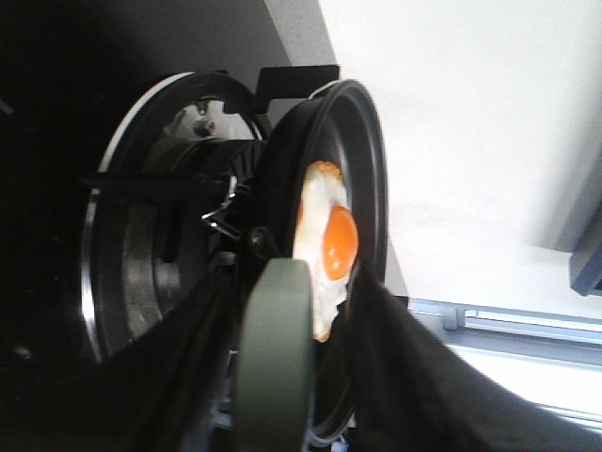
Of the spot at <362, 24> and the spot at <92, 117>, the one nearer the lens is the spot at <92, 117>.
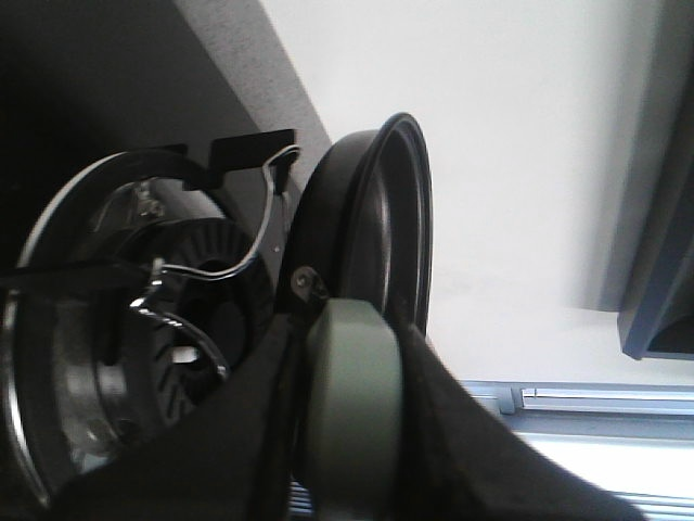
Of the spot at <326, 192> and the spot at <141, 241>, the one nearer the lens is the spot at <326, 192>.
